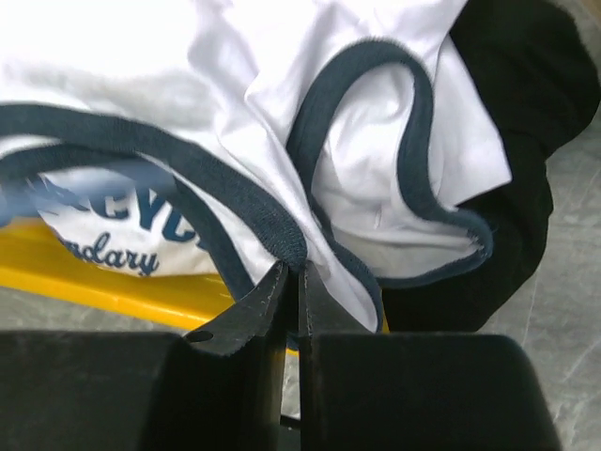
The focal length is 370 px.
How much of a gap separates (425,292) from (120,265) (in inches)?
7.04

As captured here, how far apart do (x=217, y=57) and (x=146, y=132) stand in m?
0.05

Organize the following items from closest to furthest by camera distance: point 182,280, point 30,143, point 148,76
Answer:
point 148,76 < point 30,143 < point 182,280

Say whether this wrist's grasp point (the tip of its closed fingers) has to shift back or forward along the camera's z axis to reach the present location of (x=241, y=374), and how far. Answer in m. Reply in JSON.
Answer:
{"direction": "back", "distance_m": 0.101}

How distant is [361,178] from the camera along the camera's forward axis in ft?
0.55

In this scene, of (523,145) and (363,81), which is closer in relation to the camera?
(363,81)

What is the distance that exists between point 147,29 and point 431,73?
0.426ft

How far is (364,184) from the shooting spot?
0.17m

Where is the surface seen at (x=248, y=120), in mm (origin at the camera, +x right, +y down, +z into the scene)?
(-23, -40, 145)

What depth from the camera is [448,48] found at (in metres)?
0.18

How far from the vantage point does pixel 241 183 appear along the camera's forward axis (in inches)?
5.89

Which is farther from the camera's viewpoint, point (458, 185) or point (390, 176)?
point (458, 185)

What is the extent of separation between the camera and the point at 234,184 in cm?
15.1

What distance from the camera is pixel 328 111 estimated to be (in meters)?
0.15

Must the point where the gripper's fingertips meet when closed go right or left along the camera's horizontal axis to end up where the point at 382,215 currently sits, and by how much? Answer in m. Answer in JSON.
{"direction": "right", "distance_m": 0.042}

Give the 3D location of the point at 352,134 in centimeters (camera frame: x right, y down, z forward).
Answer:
(2.0, -3.9, 16.1)

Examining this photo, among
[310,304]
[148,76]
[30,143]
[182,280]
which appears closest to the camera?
[310,304]

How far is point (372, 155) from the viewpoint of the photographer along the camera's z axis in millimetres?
162

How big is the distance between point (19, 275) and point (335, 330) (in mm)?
225

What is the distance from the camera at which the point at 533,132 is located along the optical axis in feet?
0.60

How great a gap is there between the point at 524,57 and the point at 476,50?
22 millimetres

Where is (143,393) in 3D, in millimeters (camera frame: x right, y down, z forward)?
(-14, 14, 31)

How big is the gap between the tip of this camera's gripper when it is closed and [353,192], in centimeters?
4.7

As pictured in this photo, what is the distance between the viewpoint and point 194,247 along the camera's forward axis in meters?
0.22

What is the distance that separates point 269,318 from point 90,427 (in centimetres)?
5.8

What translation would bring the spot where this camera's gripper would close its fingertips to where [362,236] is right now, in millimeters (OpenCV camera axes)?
(34, -12, 42)

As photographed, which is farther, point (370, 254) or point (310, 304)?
point (370, 254)
